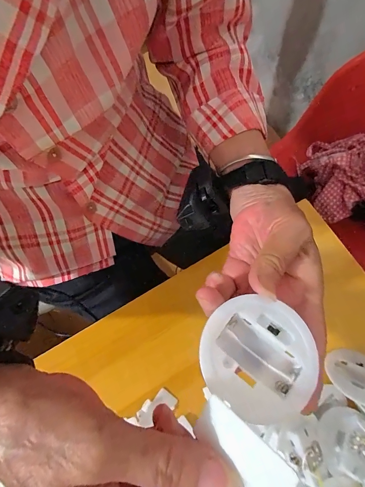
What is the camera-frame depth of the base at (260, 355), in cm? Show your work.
Edge pixels: (257, 294), (257, 424)
Actual span parallel to the image plane ~ 7.8 cm
Span in pixels = 424 - 294 = 130 px
Focal length ~ 280 px
Distance from the camera = focal length * actual span / span in pixels = 280 * 7.8 / 130 = 16.8 cm
